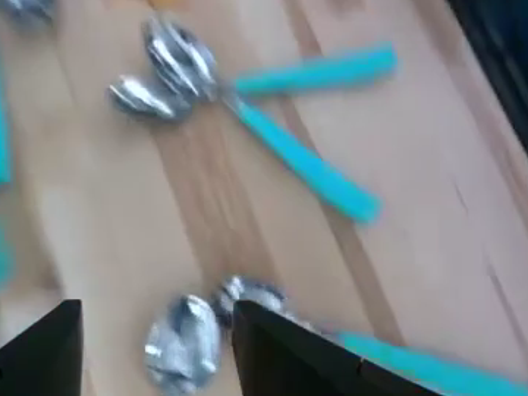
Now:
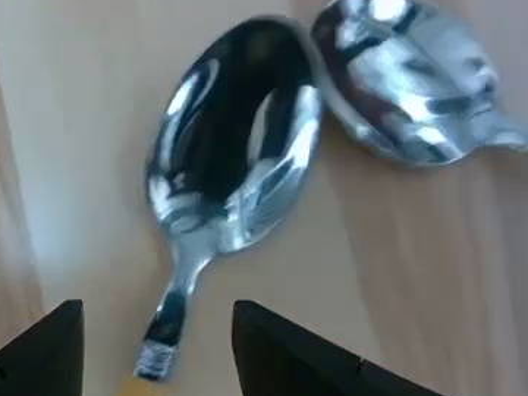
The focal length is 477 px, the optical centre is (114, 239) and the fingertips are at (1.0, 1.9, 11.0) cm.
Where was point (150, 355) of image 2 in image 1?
out of view
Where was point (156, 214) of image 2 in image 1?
[154, 379]
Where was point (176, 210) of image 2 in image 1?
[163, 376]
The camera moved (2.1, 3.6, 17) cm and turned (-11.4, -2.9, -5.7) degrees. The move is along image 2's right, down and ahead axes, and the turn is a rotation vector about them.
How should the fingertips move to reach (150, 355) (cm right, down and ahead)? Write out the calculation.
Match in image 1: out of view, so can't triangulate
Depth by eye ≈ 13.3 cm
Right of the camera = (x - centre x) · depth / focal length = (150 - 114) · 13.3 / 477 = 1.0 cm
Down from the camera = (y - centre y) · depth / focal length = (355 - 239) · 13.3 / 477 = 3.2 cm
From the fingertips = (right, down, depth) - fingertips = (1.0, 3.2, 13.3) - (1.0, 1.9, 11.0) = (0.0, 1.3, 2.3) cm
If I closed now, would that point be between the fingertips? no
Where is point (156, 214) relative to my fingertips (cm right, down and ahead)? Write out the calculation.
Match in image 1: (154, 379)
Lens distortion: small
With the camera's turn undone = (154, 379) rotated by (11.4, 2.9, 5.7) degrees = (167, 285)
Parallax in y = 285 - 214 = 71 px
Pixels from centre = 285 - 239 = 46 px
Depth = (focal length · move down - pixels from centre · move ahead) / parallax = (477 · 3.6 - 46 · 17) / 71 = (1717.2 - 782) / 71 = 935.2 / 71 = 13.2 cm
Right of the camera = (x - centre x) · depth / focal length = (156 - 114) · 13.2 / 477 = 1.2 cm
Down from the camera = (y - centre y) · depth / focal length = (214 - 239) · 13.2 / 477 = -0.7 cm
From the fingertips = (right, down, depth) - fingertips = (1.2, -0.7, 13.2) - (1.0, 1.9, 11.0) = (0.2, -2.6, 2.2) cm
If I closed now, would that point be between the fingertips? no
